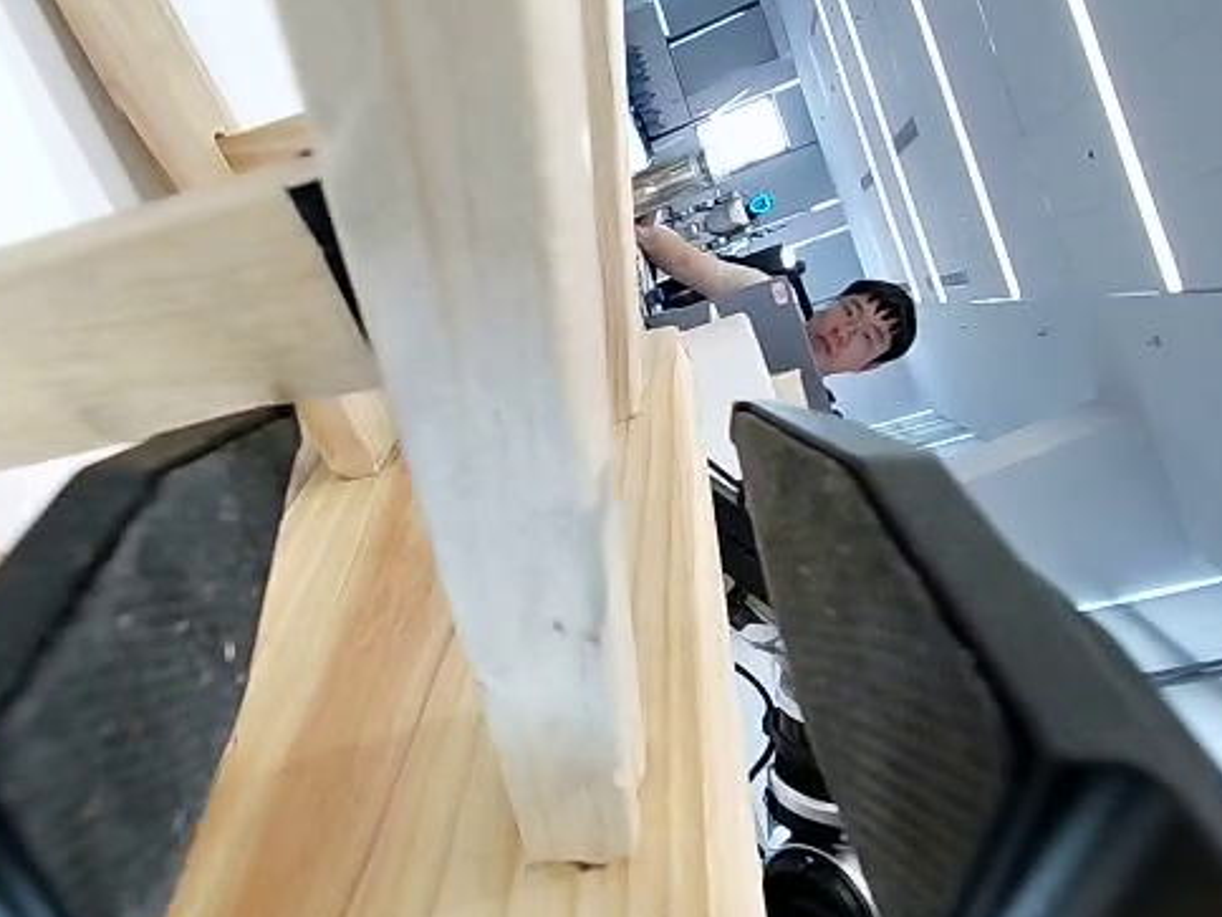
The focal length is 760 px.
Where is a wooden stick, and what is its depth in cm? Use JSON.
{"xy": [183, 309], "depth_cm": 7.8}
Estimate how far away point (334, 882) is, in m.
0.12
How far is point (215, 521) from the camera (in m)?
0.08
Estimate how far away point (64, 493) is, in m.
0.07
